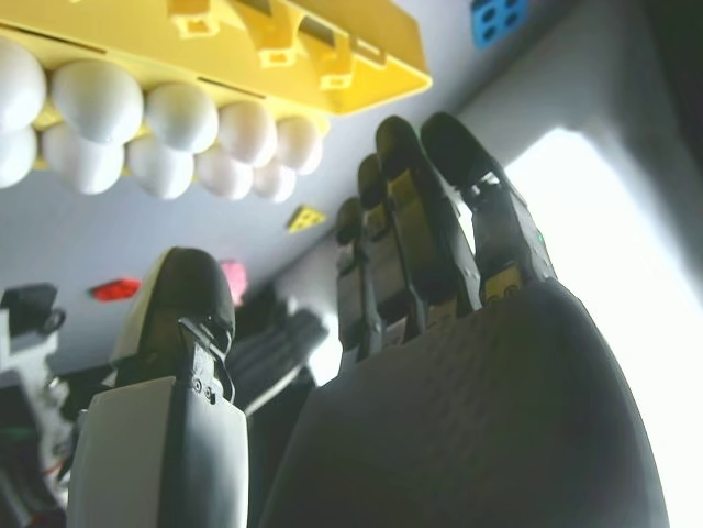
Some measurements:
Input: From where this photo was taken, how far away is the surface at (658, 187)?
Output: 13.0 in
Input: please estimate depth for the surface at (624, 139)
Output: 13.1 in
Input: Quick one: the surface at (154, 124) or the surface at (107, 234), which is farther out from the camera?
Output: the surface at (107, 234)
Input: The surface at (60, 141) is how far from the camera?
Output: 7.3 in
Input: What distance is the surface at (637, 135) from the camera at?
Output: 12.9 in
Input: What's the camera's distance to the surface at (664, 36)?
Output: 12.4 in
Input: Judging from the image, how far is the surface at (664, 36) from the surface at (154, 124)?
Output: 16.7 in
